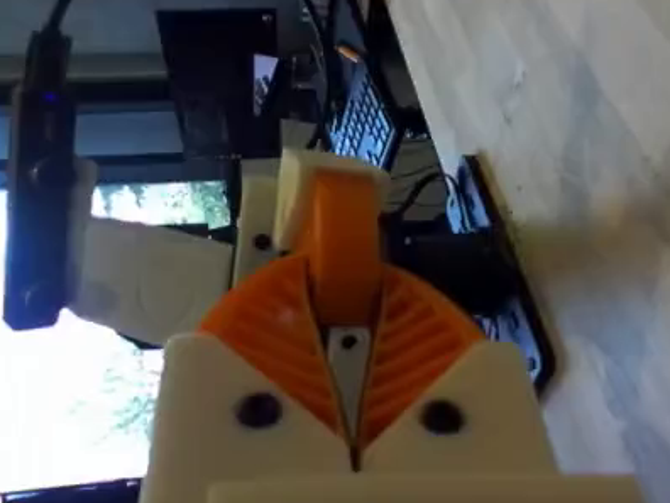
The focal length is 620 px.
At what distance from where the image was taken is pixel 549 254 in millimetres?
386

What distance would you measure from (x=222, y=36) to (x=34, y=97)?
170.1cm

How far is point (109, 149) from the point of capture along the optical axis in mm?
3357

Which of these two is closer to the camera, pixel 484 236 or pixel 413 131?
pixel 484 236

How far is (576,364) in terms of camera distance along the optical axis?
1.183 ft

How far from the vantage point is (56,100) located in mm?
305

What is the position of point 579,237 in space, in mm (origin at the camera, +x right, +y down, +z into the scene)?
(138, -8, 349)

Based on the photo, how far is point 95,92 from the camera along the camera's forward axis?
3.30 m

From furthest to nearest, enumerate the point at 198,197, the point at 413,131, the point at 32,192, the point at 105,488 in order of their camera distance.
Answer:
the point at 198,197 > the point at 105,488 > the point at 413,131 > the point at 32,192

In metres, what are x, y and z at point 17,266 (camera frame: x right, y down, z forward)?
(-0.158, 0.008, 0.311)

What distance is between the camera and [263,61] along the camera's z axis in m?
1.85

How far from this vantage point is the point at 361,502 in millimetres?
108

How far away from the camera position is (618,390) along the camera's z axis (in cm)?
32.0

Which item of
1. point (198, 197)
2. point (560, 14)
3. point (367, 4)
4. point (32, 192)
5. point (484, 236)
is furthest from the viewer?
point (198, 197)

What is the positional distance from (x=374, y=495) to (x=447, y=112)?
498 millimetres

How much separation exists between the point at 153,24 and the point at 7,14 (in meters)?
0.69

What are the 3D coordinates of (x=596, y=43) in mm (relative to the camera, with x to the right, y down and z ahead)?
(136, -108, 318)

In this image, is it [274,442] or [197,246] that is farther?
[197,246]

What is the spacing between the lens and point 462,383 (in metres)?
0.15

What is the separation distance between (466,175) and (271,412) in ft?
1.27

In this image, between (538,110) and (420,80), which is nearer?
(538,110)

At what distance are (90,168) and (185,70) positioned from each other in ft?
5.55

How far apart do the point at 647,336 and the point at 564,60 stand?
0.16 m
